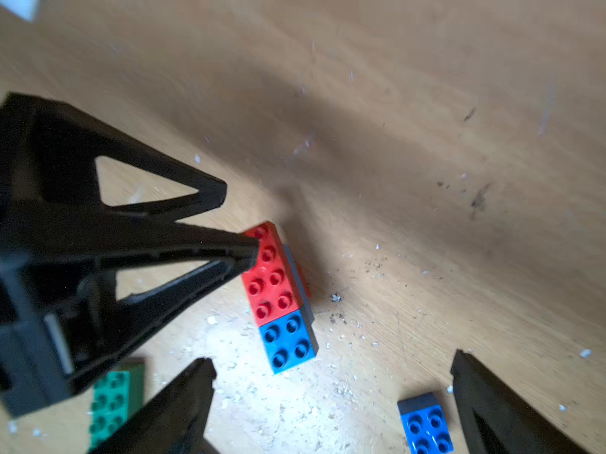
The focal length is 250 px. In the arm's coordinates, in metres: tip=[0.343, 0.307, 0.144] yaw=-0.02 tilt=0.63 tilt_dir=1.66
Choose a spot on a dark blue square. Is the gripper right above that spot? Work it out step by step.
Dark blue square: at (424, 426)
Going straight down, the gripper lands at: (337, 314)
Error right in the picture ≈ 0.065 m
Error up in the picture ≈ -0.072 m
Picture right, in the arm's axes = (cos(yaw), sin(yaw)) = (cos(-0.02), sin(-0.02)) = (1.000, -0.020)
Picture up, in the arm's axes = (-sin(yaw), cos(yaw)) = (0.020, 1.000)
Move = error right × picture right + error up × picture up = 0.065 × (1.000, -0.020) + (-0.072) × (0.020, 1.000) = (0.064, -0.073) m
Goal = tip + move = (0.343, 0.307) + (0.064, -0.073) = (0.407, 0.234) m
Length of the move = √(0.064² + (-0.073)²) = 0.097 m
Lined up (within 0.02 m)? 0.097 ≥ 0.02, so no
